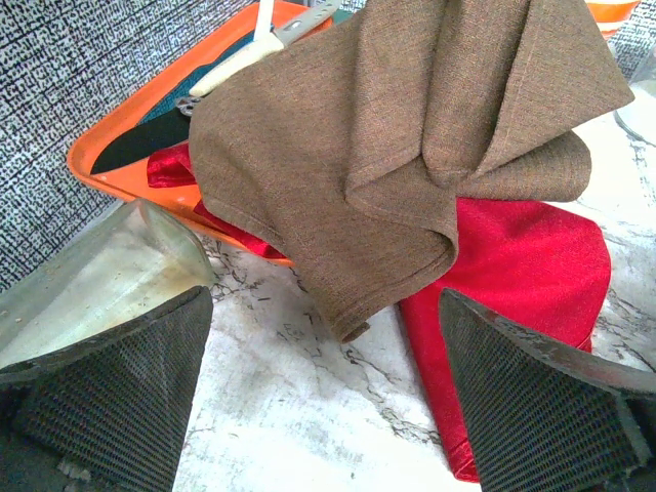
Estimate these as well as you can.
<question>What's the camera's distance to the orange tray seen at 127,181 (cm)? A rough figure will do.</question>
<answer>Around 29 cm</answer>
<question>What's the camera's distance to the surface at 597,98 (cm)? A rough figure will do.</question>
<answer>Around 21 cm</answer>
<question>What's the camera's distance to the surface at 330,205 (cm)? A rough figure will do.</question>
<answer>Around 23 cm</answer>
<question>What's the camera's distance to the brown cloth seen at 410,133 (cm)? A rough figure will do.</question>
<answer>Around 23 cm</answer>
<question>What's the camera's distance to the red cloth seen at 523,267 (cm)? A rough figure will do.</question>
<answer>Around 23 cm</answer>
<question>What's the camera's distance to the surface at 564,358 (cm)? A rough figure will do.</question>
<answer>Around 8 cm</answer>
